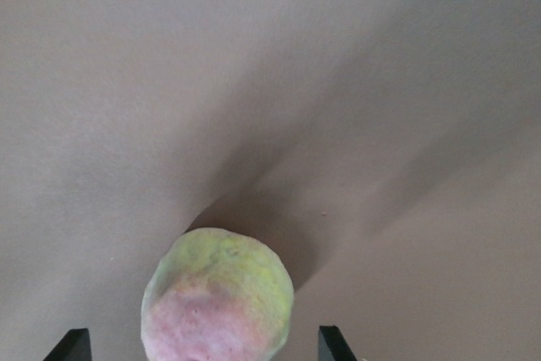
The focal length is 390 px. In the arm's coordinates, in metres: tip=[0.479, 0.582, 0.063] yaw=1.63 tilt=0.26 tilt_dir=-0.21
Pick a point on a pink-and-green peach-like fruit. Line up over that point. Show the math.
Pink-and-green peach-like fruit: at (218, 294)
Going straight down, the gripper lands at: (205, 334)
Error right in the picture ~ 0.006 m
Error up in the picture ~ 0.019 m
Picture right, in the arm's axes = (cos(yaw), sin(yaw)) = (cos(1.63), sin(1.63)) = (-0.059, 0.998)
Picture up, in the arm's axes = (-sin(yaw), cos(yaw)) = (-0.998, -0.059)
Move = error right * picture right + error up * picture up = 0.006 * (-0.059, 0.998) + 0.019 * (-0.998, -0.059) = (-0.019, 0.005) m
Goal = tip + move = (0.479, 0.582) + (-0.019, 0.005) = (0.460, 0.587) m
Length of the move = sqrt((-0.019)**2 + 0.005**2) = 0.01965 m
Lined up to begin with (within 0.02 m)? 0.01965 < 0.02, so yes
